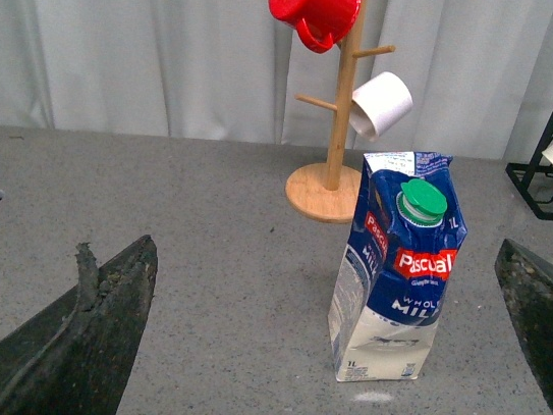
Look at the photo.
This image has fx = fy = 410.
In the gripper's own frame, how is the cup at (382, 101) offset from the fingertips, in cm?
Using the gripper's own axes, the move from the fingertips to the cup at (382, 101) is 11.2 cm right, 10.6 cm down and 40.7 cm forward.
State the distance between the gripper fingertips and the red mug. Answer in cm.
The distance separating the red mug from the fingertips is 34.4 cm.
